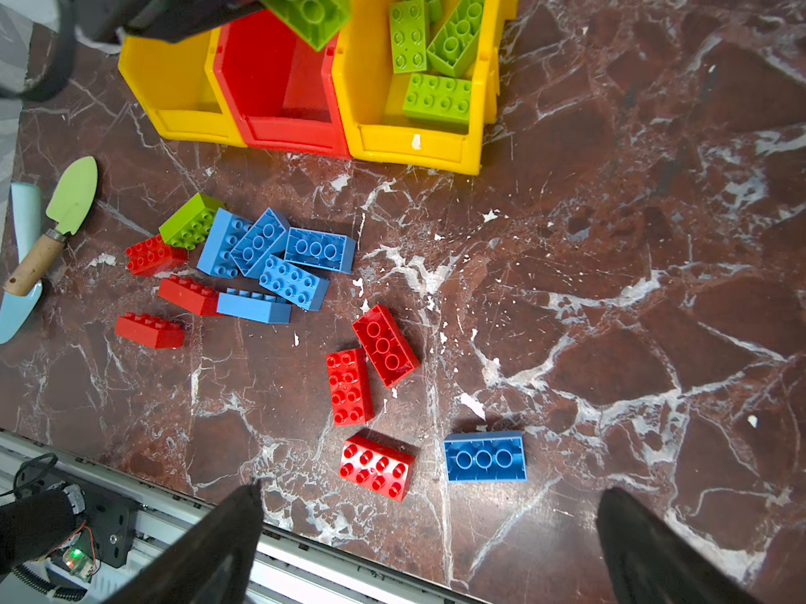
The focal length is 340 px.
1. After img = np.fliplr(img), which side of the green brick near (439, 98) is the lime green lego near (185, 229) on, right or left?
right
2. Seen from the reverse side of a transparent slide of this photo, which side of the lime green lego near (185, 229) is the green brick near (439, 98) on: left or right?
left
